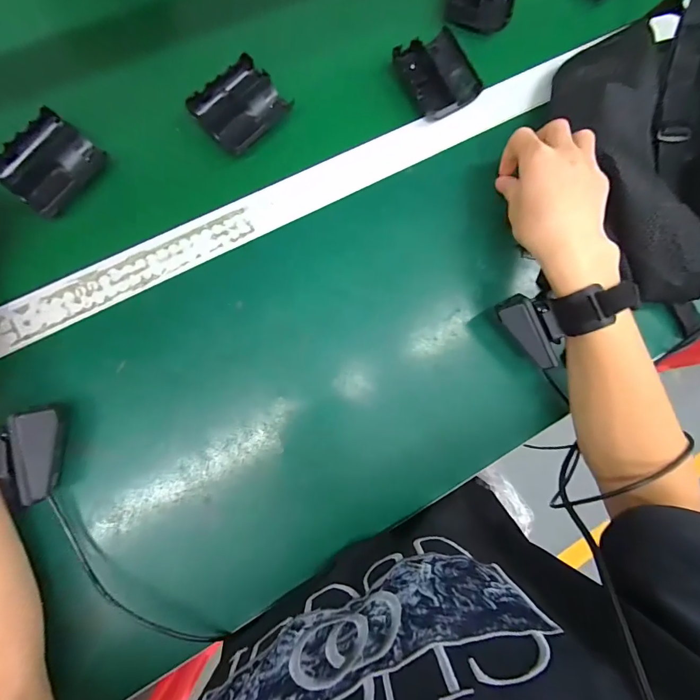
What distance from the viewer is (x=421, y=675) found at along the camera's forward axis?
0.608 ft

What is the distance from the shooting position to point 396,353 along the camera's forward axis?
397 millimetres

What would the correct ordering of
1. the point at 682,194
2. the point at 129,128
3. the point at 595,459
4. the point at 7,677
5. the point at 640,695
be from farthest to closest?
the point at 682,194 > the point at 129,128 > the point at 595,459 > the point at 7,677 > the point at 640,695

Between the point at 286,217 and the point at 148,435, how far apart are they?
23.9 centimetres

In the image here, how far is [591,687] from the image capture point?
16.9 centimetres

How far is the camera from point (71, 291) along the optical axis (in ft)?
1.116

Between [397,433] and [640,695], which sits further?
[397,433]

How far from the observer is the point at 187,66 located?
38.5cm

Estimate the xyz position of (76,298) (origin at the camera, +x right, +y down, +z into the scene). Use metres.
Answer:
(-0.243, -0.045, 0.340)

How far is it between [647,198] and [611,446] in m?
0.241

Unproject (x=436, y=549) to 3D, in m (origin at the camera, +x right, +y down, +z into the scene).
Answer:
(0.061, 0.141, 0.271)

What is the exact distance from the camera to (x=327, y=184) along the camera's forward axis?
38.1cm

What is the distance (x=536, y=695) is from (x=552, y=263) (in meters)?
0.279

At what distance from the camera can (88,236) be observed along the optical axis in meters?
0.363

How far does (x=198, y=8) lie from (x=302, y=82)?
122 millimetres

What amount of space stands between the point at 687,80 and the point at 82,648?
0.775 meters

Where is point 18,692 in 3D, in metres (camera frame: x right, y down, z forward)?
(-0.219, 0.226, 0.253)

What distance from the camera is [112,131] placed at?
35.6 cm

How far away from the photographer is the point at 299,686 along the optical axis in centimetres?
20.6

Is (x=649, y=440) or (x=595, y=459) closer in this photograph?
(x=649, y=440)

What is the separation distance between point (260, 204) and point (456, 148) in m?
0.214

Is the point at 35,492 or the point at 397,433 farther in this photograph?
the point at 397,433

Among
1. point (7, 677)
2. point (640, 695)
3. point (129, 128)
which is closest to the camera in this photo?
point (640, 695)
